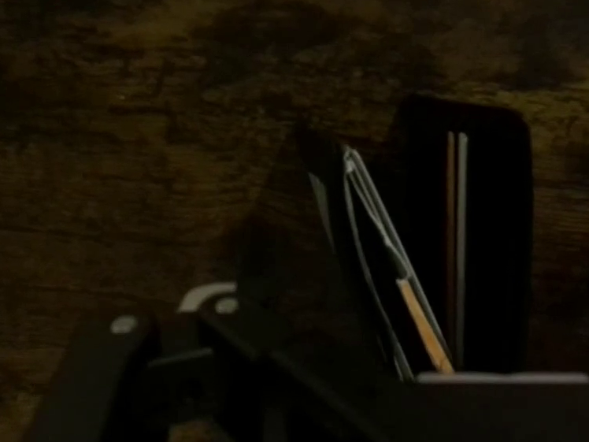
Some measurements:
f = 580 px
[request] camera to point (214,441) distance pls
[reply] 291 mm
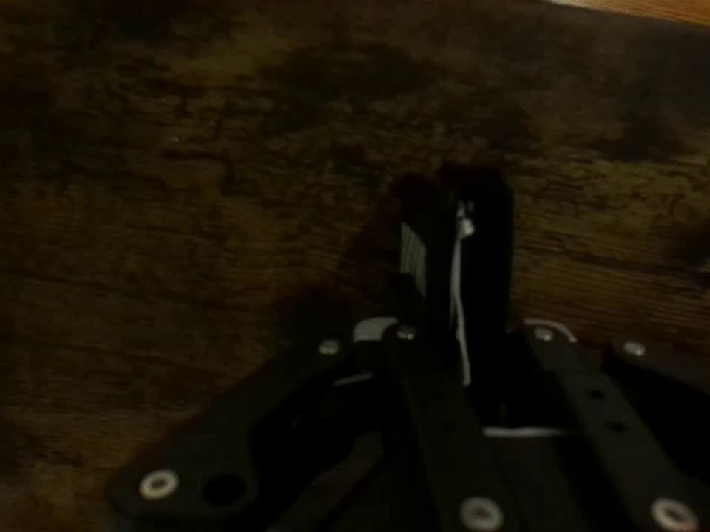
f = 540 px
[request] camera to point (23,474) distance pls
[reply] 235 mm
